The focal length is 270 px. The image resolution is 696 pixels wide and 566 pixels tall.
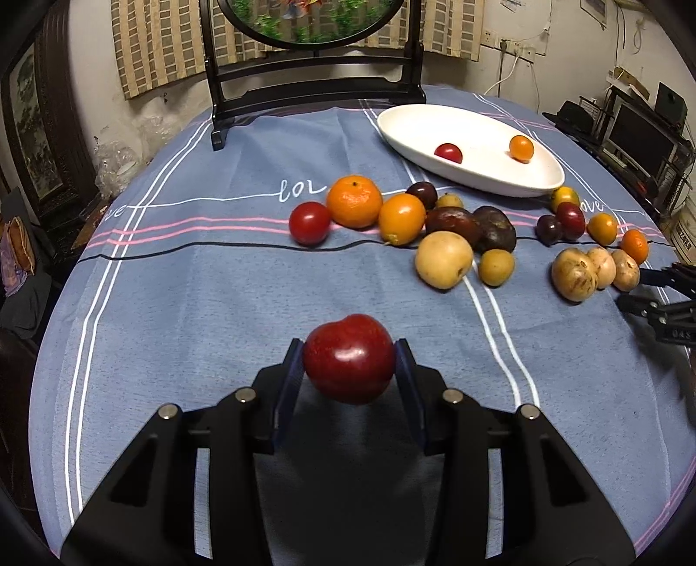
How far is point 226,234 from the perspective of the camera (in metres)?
0.201

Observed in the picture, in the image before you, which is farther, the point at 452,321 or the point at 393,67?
the point at 393,67

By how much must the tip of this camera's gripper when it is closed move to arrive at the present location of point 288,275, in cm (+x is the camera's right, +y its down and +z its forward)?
(-4.0, -3.5, 4.9)

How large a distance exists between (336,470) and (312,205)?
171 mm

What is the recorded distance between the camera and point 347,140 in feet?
0.960

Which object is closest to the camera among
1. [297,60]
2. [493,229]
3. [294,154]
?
[493,229]

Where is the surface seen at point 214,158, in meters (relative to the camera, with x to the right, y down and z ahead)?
(-0.181, -0.161, 0.307)

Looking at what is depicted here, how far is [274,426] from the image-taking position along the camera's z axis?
0.066 meters

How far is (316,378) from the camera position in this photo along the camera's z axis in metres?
0.104

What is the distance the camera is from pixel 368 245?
0.643 ft

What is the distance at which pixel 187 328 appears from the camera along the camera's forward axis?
150 mm

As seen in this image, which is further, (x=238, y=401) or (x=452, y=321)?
(x=452, y=321)

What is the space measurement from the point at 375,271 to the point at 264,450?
139 mm

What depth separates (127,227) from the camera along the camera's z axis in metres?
0.205

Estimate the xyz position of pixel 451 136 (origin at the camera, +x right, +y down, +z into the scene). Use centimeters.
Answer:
(15.4, -20.7, 33.5)

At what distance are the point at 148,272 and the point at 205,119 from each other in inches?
15.49

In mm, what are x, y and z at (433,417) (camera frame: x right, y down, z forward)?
(25, 42, 68)

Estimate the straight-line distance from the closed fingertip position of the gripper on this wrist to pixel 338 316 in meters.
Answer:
0.033

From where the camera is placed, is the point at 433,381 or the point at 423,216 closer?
the point at 433,381

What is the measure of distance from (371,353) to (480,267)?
11.6 centimetres

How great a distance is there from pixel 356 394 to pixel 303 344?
32 mm

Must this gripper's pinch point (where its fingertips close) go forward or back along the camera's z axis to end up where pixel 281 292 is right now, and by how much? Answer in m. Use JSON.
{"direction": "forward", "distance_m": 0.040}

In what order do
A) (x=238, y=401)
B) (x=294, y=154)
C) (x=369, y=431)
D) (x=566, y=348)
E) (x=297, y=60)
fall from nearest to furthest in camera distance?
(x=238, y=401)
(x=369, y=431)
(x=566, y=348)
(x=294, y=154)
(x=297, y=60)

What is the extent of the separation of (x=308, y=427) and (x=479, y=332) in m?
0.117

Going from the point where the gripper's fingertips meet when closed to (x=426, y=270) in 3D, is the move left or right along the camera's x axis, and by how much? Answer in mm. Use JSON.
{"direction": "right", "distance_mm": 50}

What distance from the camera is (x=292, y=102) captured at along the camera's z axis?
37.7 cm

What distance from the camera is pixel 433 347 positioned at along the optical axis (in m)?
0.147
